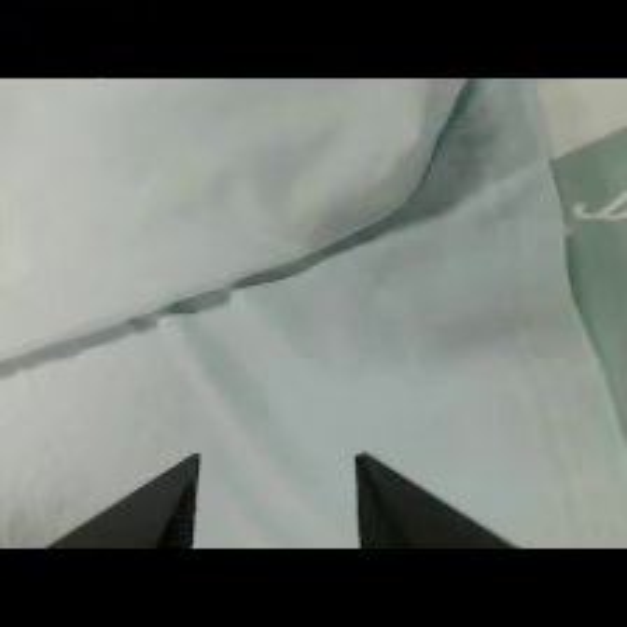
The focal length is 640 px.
**Is pixel column 541, row 370 at a shallower depth than pixel column 174, row 258?
[A] No
[B] Yes**
[B] Yes

**Could you work out the distance between pixel column 373, row 236 and pixel column 174, row 258?
[A] 23.5 cm
[B] 11.1 cm**
[B] 11.1 cm

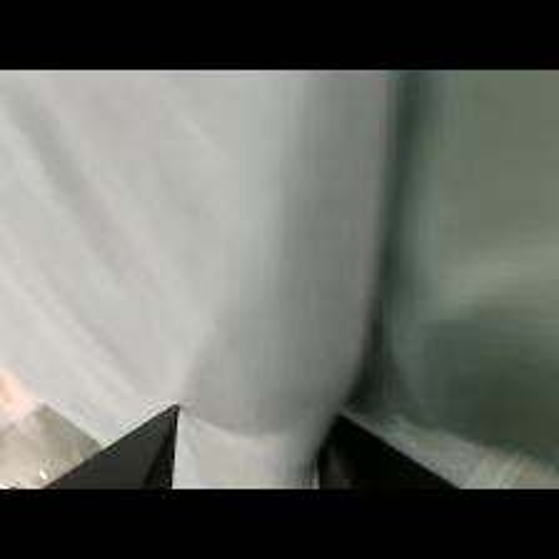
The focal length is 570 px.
**Could you work out the distance between pixel column 160, row 465 and pixel column 140, row 445?**
1.3 cm

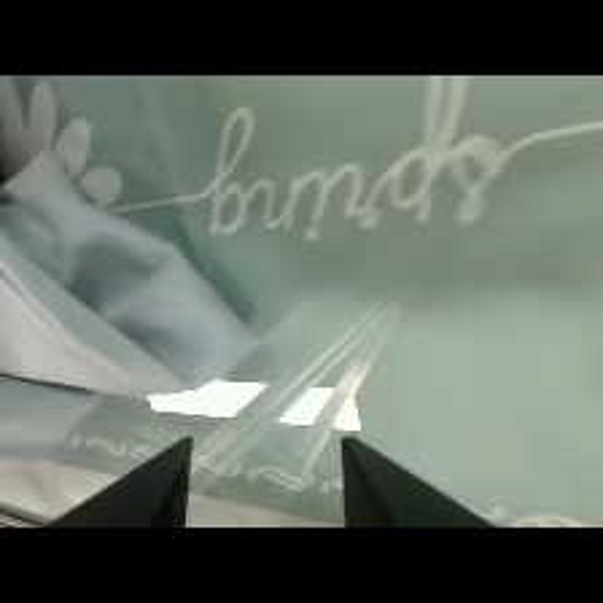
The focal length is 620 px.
**Could you work out the distance between pixel column 456, row 507 and pixel column 410, row 493?**
1.1 cm

